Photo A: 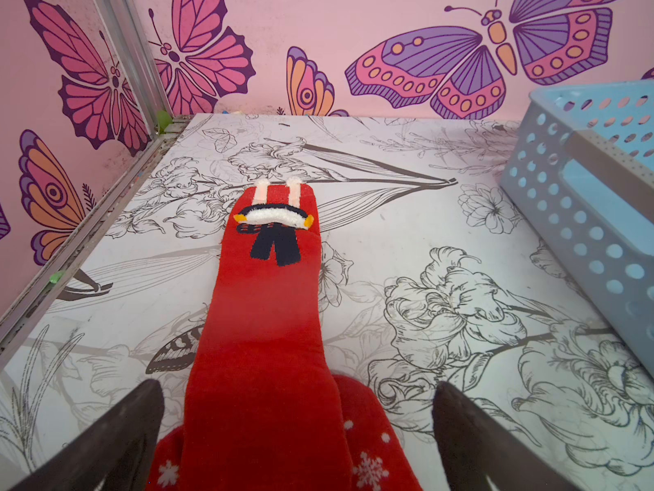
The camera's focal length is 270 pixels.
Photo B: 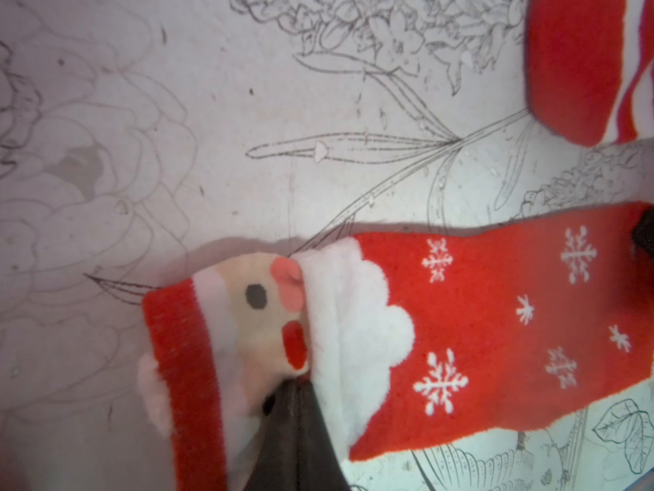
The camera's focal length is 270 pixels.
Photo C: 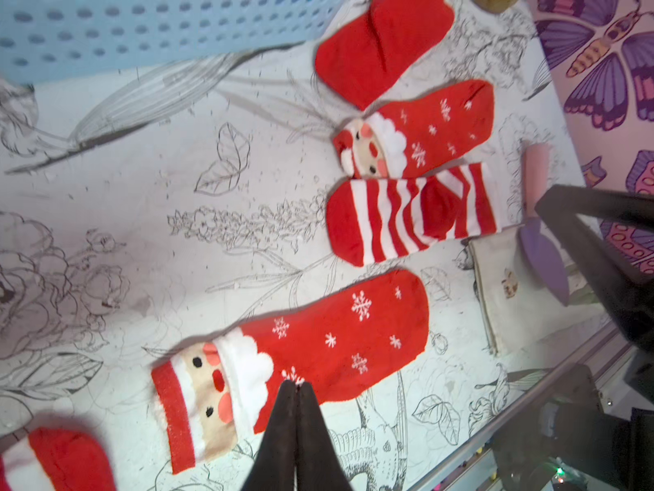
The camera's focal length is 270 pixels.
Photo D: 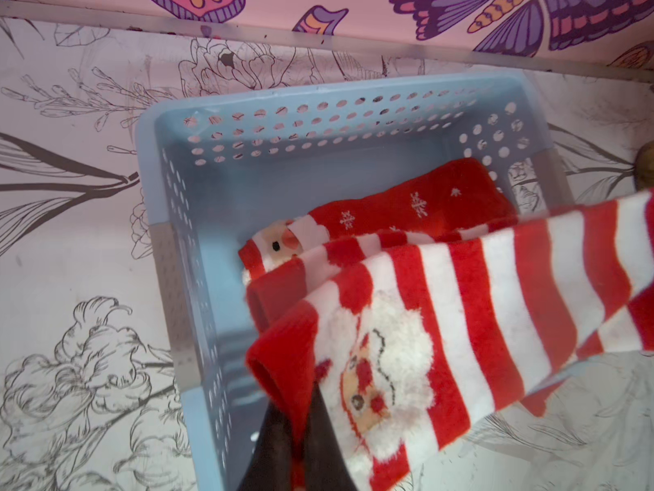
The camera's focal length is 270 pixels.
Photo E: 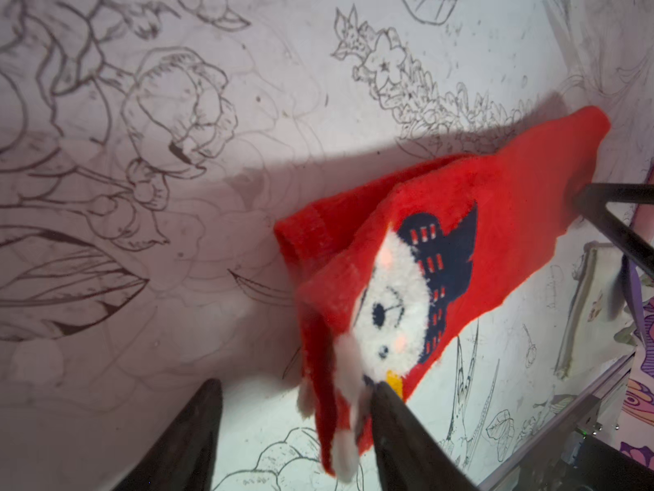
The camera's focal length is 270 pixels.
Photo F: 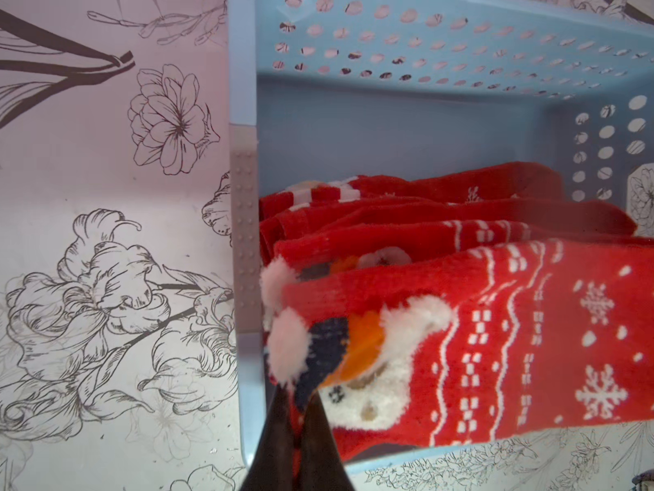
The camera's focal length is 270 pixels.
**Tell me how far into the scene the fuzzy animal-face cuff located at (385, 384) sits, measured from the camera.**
10.1 centimeters

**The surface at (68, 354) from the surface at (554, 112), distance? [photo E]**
28.1 centimeters

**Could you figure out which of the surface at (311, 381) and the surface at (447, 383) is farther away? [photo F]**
The surface at (447, 383)

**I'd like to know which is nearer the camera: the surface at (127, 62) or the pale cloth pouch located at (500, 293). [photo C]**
The surface at (127, 62)

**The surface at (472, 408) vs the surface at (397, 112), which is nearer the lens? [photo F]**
The surface at (472, 408)

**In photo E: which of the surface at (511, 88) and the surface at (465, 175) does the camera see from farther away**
The surface at (511, 88)

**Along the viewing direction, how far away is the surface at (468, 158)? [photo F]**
23.9 centimeters

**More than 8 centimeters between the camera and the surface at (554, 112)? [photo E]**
Yep

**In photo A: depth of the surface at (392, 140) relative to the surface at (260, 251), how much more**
14.4 centimeters

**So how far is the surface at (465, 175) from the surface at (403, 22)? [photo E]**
6.3 centimeters

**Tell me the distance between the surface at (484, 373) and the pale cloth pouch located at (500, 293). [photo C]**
9.1 centimeters

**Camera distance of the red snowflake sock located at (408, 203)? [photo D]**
26.3 centimeters

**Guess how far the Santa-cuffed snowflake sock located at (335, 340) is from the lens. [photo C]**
25.0 centimeters

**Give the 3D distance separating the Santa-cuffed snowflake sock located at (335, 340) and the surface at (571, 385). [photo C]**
35.0 centimeters

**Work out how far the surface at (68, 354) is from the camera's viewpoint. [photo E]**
6.7 centimeters

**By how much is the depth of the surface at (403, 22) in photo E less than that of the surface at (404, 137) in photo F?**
10.6 centimeters

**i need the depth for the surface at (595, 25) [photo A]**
33.8 centimeters

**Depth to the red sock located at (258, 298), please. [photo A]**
18.4 centimeters

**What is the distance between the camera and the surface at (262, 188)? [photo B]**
8.6 centimeters

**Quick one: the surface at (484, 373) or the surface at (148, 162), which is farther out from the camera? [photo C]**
The surface at (484, 373)

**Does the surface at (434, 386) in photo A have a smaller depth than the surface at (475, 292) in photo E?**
Nope

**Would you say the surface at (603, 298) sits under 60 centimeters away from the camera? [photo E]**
Yep

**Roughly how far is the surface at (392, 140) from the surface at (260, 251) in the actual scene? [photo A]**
23.3 centimeters

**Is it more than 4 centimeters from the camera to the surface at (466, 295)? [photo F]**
Yep

